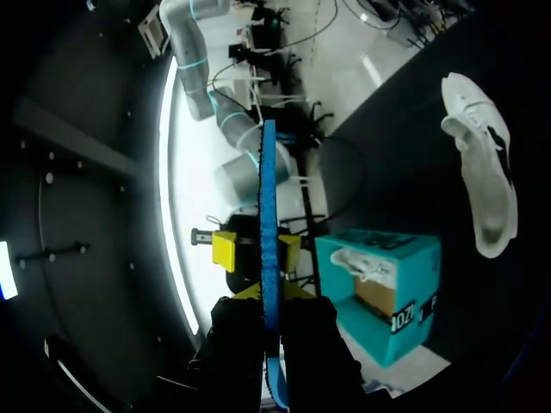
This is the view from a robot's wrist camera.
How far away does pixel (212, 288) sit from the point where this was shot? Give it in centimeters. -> Around 299.4 centimeters.
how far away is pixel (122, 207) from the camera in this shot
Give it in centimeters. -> Around 222.4 centimeters.
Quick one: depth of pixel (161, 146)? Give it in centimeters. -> Around 248.8 centimeters.
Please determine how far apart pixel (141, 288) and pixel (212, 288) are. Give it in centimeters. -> Around 134.2 centimeters.
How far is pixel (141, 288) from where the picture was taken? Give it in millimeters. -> Around 2274 millimeters.
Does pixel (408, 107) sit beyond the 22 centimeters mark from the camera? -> Yes.
